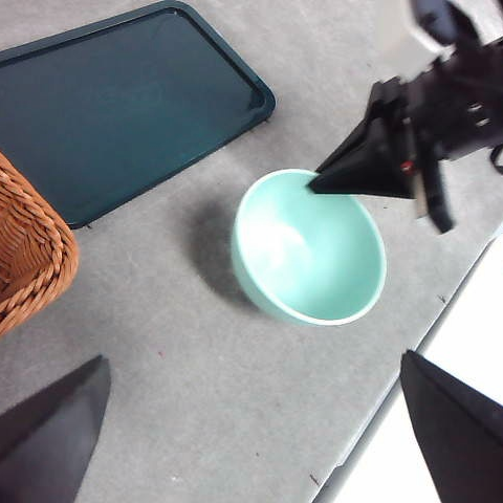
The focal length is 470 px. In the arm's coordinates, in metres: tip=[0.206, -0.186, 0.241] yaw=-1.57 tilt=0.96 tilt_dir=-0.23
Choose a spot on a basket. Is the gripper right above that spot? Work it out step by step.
Basket: pixel (15, 246)
Going straight down, the gripper lands at: (149, 477)
Gap right in the picture ≈ -0.104 m
Gap up in the picture ≈ 0.122 m
Picture right, in the arm's axes = (cos(yaw), sin(yaw)) = (cos(-1.57), sin(-1.57)) = (0.001, -1.000)
Picture up, in the arm's axes = (-sin(yaw), cos(yaw)) = (1.000, 0.001)
Move = gap right * picture right + gap up * picture up = -0.104 * (0.001, -1.000) + 0.122 * (1.000, 0.001) = (0.122, 0.104) m
Goal = tip + move = (0.206, -0.186) + (0.122, 0.104) = (0.328, -0.082) m
Length of the move = sqrt(0.122^2 + 0.104^2) = 0.160 m
Lined up (within 0.02 m)? 0.160 >= 0.02, so no
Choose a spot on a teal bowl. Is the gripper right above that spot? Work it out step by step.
Teal bowl: pixel (306, 248)
Going straight down, the gripper lands at: (149, 477)
Gap right in the picture ≈ 0.108 m
Gap up in the picture ≈ 0.177 m
Picture right, in the arm's axes = (cos(yaw), sin(yaw)) = (cos(-1.57), sin(-1.57)) = (0.001, -1.000)
Picture up, in the arm's axes = (-sin(yaw), cos(yaw)) = (1.000, 0.001)
Move = gap right * picture right + gap up * picture up = 0.108 * (0.001, -1.000) + 0.177 * (1.000, 0.001) = (0.177, -0.108) m
Goal = tip + move = (0.206, -0.186) + (0.177, -0.108) = (0.383, -0.294) m
Length of the move = sqrt(0.177^2 + (-0.108)^2) = 0.207 m
Lined up (within 0.02 m)? 0.207 >= 0.02, so no
